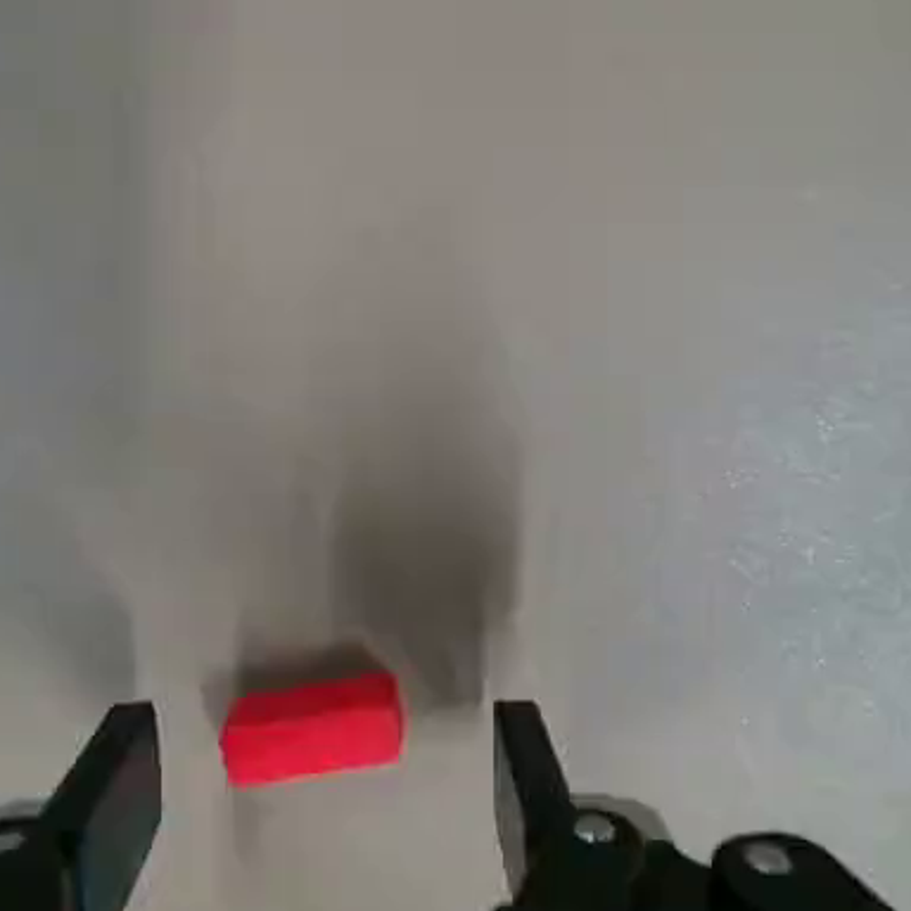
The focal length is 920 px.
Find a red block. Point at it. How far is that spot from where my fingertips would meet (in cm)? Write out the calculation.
Where the fingertips would meet: at (332, 738), depth: about 15.6 cm
Red block: at (328, 727), depth: about 16.2 cm
Ahead = object depth - fingertip depth = 16.2 - 15.6 = 0.6 cm
Right of the fingertips: about -0.1 cm
Down from the fingertips: about 0.0 cm
Straight-line distance = sqrt(ahead^2 + right^2 + down^2) = sqrt(0.6^2 + (-0.1)^2 + 0.0^2) = 0.6 cm
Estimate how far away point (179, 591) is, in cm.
16.7
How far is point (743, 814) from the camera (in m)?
0.17
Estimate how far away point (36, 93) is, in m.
0.15
